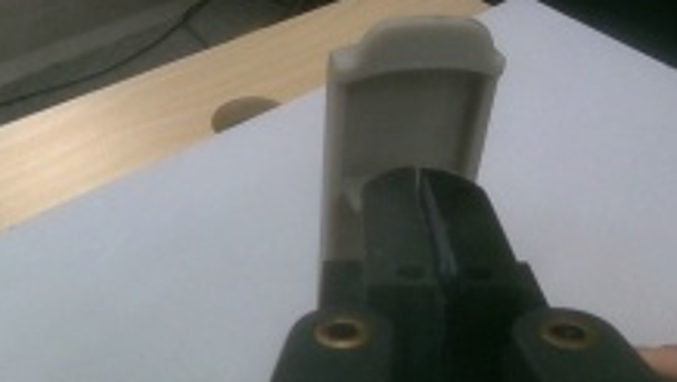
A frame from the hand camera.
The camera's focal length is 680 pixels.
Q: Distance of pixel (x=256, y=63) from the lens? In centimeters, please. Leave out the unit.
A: 45.8
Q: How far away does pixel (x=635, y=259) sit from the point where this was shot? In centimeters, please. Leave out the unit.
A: 32.3
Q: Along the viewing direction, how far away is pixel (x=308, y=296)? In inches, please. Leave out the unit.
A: 11.5
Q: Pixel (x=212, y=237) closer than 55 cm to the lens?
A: Yes
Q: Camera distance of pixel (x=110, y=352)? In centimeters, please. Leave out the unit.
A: 26.6
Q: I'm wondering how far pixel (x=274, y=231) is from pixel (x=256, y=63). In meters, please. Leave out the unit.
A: 0.176
